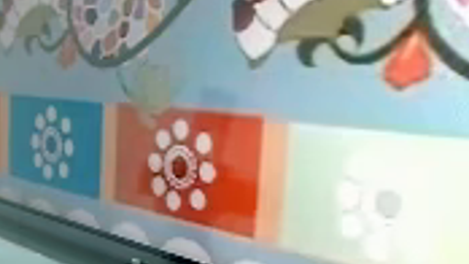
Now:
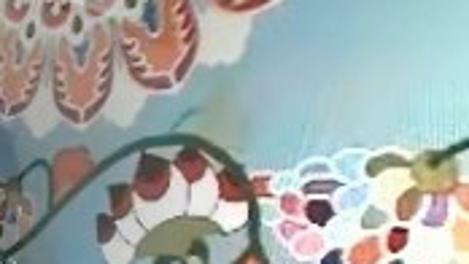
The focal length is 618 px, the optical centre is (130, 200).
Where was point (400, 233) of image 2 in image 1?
out of view
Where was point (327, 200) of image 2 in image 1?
out of view
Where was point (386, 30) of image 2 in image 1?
out of view
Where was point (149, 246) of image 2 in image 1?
[293, 29]
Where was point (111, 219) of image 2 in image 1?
[250, 3]
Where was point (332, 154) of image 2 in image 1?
out of view
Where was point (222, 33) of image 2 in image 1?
out of view
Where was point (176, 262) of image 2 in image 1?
[324, 44]
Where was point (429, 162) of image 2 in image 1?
out of view
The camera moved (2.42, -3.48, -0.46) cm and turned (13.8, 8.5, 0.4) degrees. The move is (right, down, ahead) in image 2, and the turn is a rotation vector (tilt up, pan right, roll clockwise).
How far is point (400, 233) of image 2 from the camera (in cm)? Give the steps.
Match in image 1: out of view, so can't triangulate
Depth by eye ≈ 26.5 cm
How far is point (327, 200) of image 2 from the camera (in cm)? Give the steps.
Match in image 1: out of view, so can't triangulate
Depth by eye ≈ 28.5 cm
